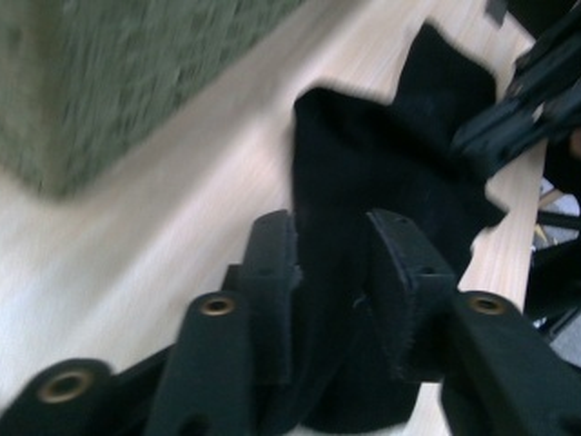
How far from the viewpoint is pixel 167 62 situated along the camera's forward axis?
11.7 cm

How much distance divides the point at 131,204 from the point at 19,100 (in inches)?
2.12

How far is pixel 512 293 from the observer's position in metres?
0.21

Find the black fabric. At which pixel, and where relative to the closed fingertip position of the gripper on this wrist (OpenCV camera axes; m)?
(362, 182), offset (0.022, -0.023, 0.068)

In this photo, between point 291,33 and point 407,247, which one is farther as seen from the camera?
point 291,33

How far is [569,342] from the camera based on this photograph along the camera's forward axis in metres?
1.21

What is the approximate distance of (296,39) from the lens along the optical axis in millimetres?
205

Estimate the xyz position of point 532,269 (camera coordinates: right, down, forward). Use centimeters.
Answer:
(26.7, 5.7, 43.0)

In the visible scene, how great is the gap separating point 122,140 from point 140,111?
11 millimetres

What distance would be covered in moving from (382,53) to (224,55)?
0.12 m

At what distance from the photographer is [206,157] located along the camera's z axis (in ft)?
0.51

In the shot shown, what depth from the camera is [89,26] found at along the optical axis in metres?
0.07

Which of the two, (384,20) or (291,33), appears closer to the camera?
(291,33)

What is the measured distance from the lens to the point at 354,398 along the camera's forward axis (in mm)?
126

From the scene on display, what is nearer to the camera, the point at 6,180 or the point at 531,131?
the point at 6,180

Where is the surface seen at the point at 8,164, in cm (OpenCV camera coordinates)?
(-8.2, -1.6, 11.3)

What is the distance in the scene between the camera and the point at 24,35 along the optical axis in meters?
0.07

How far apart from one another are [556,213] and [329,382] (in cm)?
130.0
